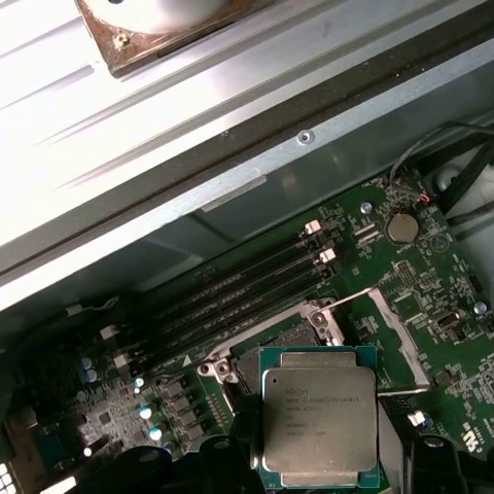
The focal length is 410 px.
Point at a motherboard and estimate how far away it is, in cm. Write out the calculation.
Position in the image: (369, 270)
Edges: (72, 332), (492, 314)
Apparent size = √((492 - 72)² + (332 - 314)²) = 420 px
Real size ≈ 28.3 cm
Distance from the camera = focal length · real size / apparent size = 410 · 28.3 / 420 = 27.6 cm
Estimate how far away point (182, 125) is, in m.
0.30
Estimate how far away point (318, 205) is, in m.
0.28
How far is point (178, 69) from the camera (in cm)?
30.3
